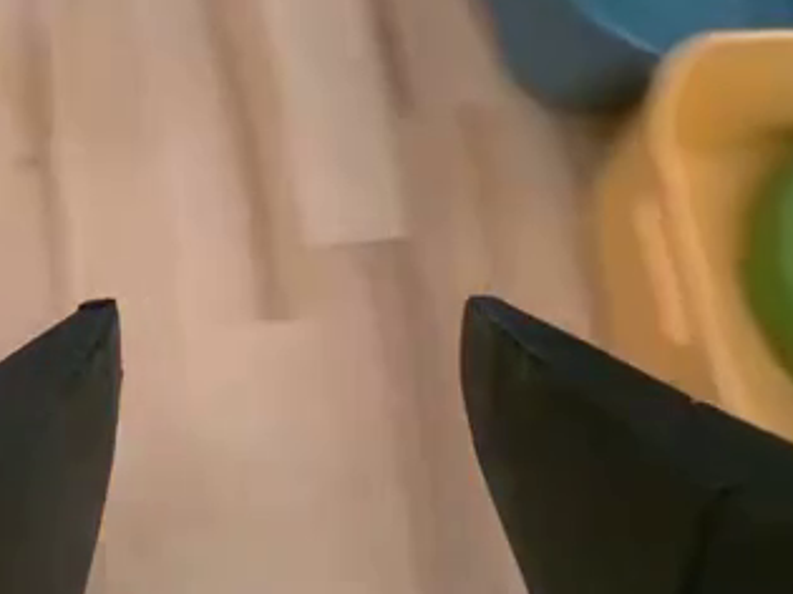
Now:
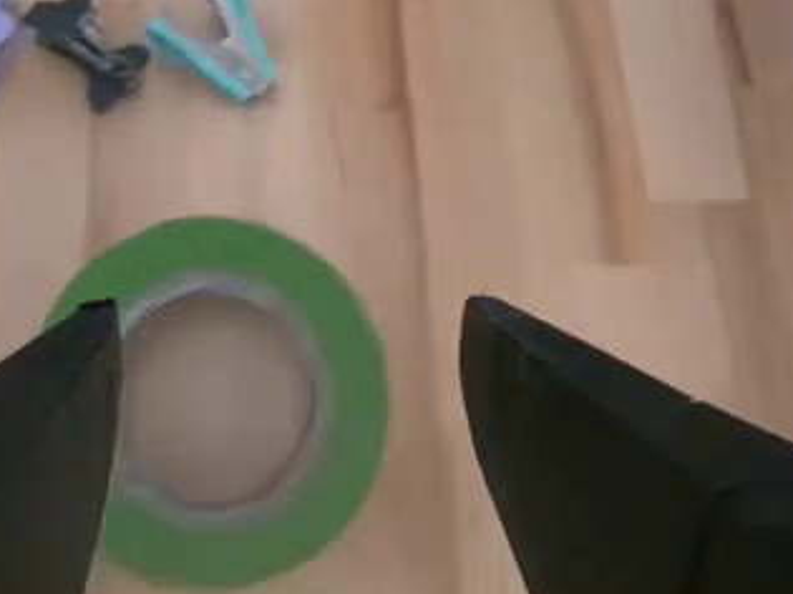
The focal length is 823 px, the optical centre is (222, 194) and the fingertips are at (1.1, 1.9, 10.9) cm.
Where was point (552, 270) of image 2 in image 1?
[207, 333]
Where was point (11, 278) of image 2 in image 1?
out of view
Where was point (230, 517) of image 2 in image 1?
out of view
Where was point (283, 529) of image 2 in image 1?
out of view
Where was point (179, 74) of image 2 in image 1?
out of view
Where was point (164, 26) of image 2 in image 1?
out of view
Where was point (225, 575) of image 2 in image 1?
out of view
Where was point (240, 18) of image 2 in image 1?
out of view
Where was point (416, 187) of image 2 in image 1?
[60, 254]
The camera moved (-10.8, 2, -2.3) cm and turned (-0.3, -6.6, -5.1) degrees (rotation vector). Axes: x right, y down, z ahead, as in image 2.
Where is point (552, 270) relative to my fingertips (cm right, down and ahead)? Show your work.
In image 1: (207, 333)
Lens distortion: small
Without the rotation = (207, 333) rotated by (0.3, 6.6, 5.1) degrees = (290, 331)
Shift in x = 290 - 552 = -262 px
Pixels from centre = 290 - 222 = 68 px
Depth = (focal length * move right - pixels from centre * move ahead) / shift = (823 * (-10.8) - 68 * (-2.3)) / (-262) = (-8888.4 - (-156.4)) / (-262) = -8732 / (-262) = 33.3 cm
Right of the camera = (x - centre x) * depth / focal length = (552 - 222) * 33.3 / 823 = 13.4 cm
Down from the camera = (y - centre y) * depth / focal length = (270 - 194) * 33.3 / 823 = 3.1 cm
Offset = (right, down, depth) - fingertips = (13.4, 3.1, 33.3) - (1.1, 1.9, 10.9) = (12.3, 1.2, 22.4) cm
Is that point where the fingertips would close? no
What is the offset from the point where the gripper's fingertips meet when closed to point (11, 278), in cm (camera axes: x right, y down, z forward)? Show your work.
In image 1: out of view, so can't triangulate
Depth: about 33.5 cm
Right of the camera = (x - centre x) * depth / focal length = (11 - 222) * 33.5 / 823 = -8.6 cm
Down from the camera = (y - centre y) * depth / focal length = (278 - 194) * 33.5 / 823 = 3.4 cm
Offset = (right, down, depth) - fingertips = (-8.6, 3.4, 33.5) - (1.1, 1.9, 10.9) = (-9.7, 1.5, 22.6) cm
Is that point where the fingertips would close? no
